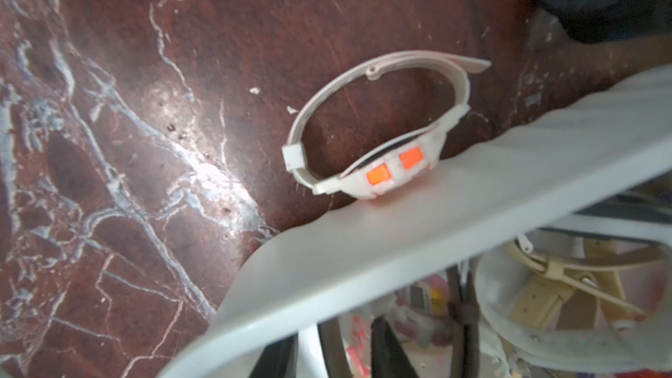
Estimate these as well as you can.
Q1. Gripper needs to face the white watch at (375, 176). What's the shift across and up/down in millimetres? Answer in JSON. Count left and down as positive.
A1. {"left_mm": -13, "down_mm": -47}

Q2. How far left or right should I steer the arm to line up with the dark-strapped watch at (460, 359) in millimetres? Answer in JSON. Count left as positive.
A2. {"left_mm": -37}

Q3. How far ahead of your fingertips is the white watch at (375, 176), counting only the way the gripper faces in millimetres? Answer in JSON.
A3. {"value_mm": 15}

